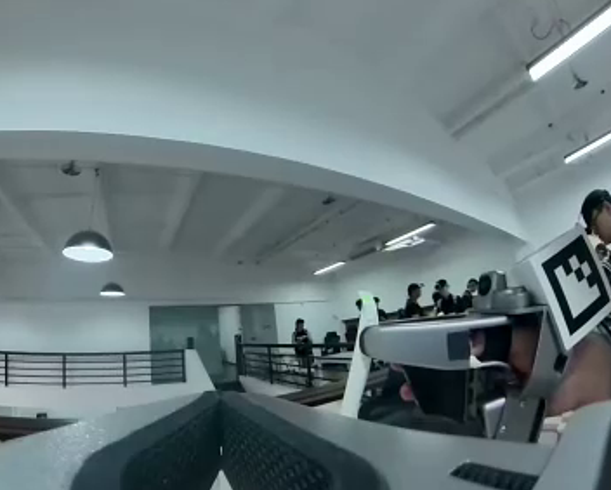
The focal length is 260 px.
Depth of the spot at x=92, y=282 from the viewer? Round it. 4.82 m
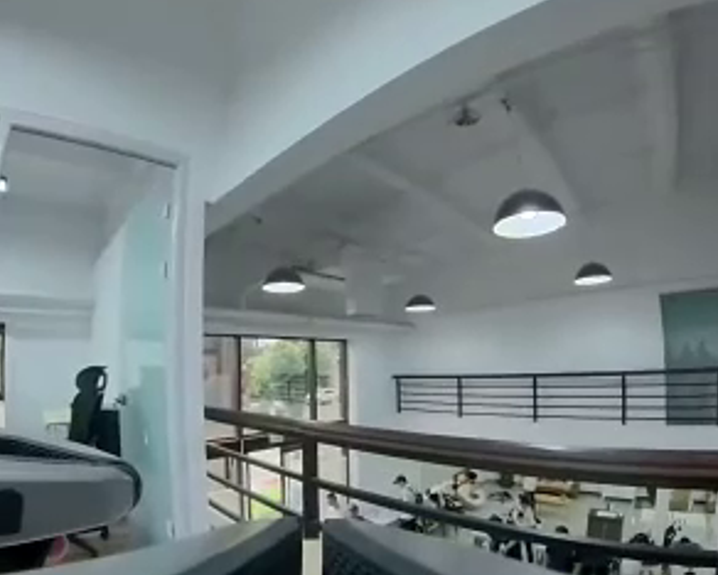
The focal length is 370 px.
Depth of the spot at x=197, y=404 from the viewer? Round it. 1.84 m
